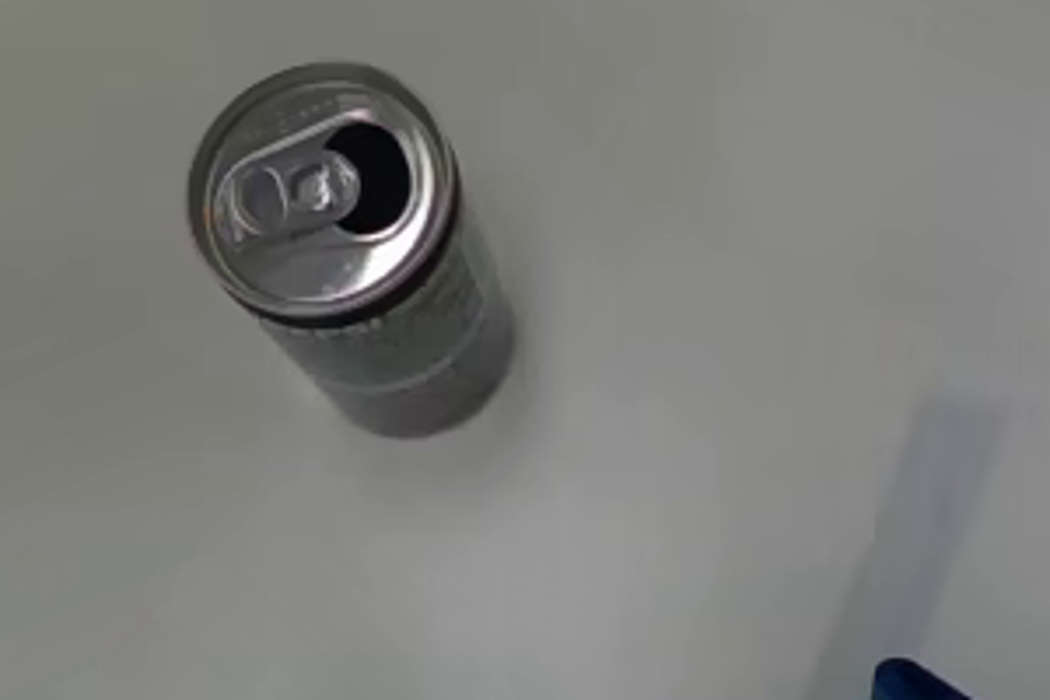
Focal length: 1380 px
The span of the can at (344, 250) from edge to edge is 45 mm.
